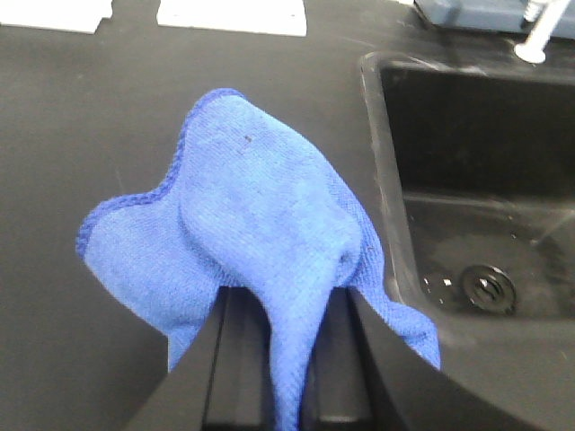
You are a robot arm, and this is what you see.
Q: Depth comparison between the spot at pixel (x=407, y=382) and the spot at pixel (x=556, y=101): which is farther?
A: The spot at pixel (x=556, y=101)
Q: In this picture, how far from the camera is the black tabletop at (x=81, y=118) (centimeters)? (Use 'missing' if it's out of view.)
A: Around 51.3 cm
Q: What is the depth value of the spot at pixel (x=508, y=216) (centimeters)?
A: Around 86.4 cm
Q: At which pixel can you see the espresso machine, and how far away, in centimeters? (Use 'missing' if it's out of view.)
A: missing
Q: At which pixel can you see a soft blue microfibre cloth, and how far away, in centimeters? (Use 'missing' if it's out of view.)
A: (x=261, y=215), 12.3 cm
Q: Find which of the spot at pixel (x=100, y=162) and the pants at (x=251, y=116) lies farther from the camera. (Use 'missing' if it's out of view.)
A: missing
